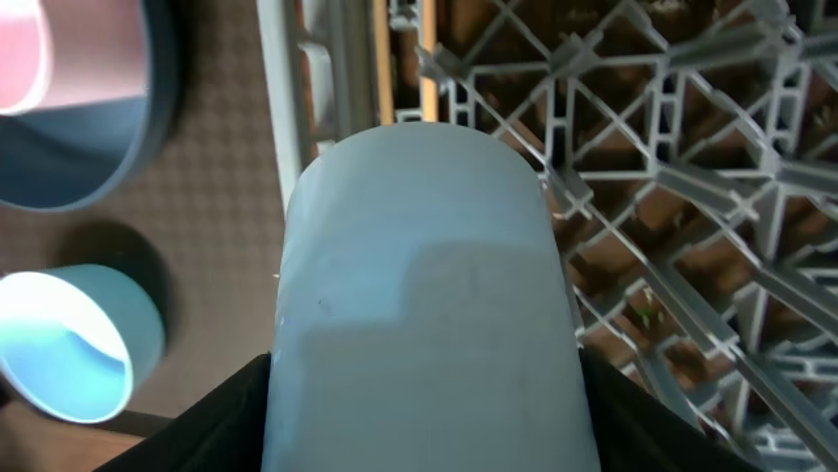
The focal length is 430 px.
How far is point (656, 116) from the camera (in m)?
0.20
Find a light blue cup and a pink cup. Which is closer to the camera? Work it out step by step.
Light blue cup: at (83, 338), depth ≈ 35.0 cm
Pink cup: at (71, 39), depth ≈ 19.4 cm
Depths: 19.4 < 35.0
Closer to the camera: pink cup
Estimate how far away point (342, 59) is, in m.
0.20
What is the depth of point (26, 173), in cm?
28.0
